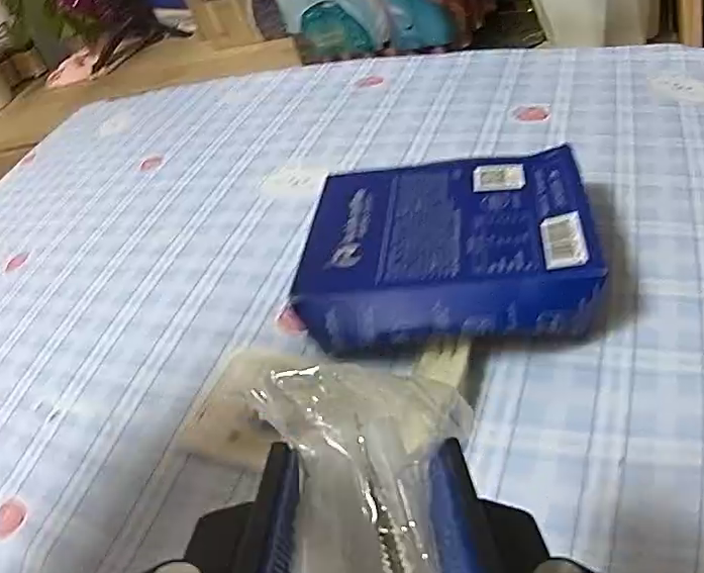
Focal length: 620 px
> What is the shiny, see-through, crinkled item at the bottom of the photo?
It is a clear plastic bag or wrapper.
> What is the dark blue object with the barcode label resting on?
It is resting on a table covered with a light blue and white plaid cloth.
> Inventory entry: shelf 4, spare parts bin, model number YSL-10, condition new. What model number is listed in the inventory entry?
The model number listed is YSL-10.
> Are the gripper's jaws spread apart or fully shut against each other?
The gripper is open at least partway, with its jaws apart on either side of the plastic.
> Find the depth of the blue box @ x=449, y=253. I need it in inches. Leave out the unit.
11.9
